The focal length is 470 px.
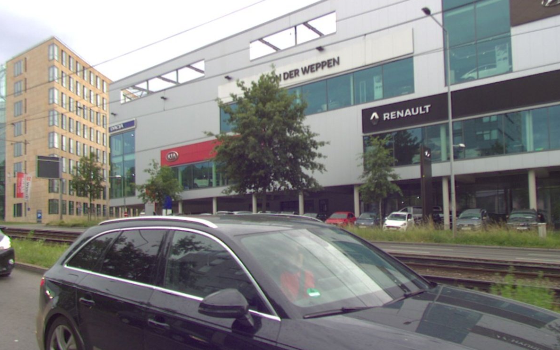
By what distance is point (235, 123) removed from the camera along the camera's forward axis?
35283 millimetres

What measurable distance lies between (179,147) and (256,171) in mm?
22720

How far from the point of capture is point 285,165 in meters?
32.3

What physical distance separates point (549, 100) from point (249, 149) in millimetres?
20101

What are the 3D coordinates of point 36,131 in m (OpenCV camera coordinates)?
(-39.82, -6.80, 78.24)

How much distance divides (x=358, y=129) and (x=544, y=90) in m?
14.3

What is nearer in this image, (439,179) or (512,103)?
(512,103)

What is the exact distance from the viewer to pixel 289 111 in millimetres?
35934

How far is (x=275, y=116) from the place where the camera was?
32.6m

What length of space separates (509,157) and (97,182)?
38531 mm

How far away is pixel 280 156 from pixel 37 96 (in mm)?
62495

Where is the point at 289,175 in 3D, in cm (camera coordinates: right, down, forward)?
(71, 6, 3374)

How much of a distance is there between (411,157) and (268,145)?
17.0 m

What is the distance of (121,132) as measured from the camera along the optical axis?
63.8m

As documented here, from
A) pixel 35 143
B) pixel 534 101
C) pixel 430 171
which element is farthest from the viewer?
pixel 35 143

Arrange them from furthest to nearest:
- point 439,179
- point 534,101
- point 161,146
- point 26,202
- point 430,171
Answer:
1. point 26,202
2. point 161,146
3. point 439,179
4. point 430,171
5. point 534,101

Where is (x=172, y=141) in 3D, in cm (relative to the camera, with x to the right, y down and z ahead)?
(-1269, -390, 5672)

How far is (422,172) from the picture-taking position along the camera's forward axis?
108 feet

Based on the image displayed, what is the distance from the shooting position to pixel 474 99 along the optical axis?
3430 cm

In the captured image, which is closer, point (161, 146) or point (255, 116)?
point (255, 116)

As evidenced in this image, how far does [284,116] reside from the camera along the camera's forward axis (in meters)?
34.7

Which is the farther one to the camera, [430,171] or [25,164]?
[25,164]

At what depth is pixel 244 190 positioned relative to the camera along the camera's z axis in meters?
35.4
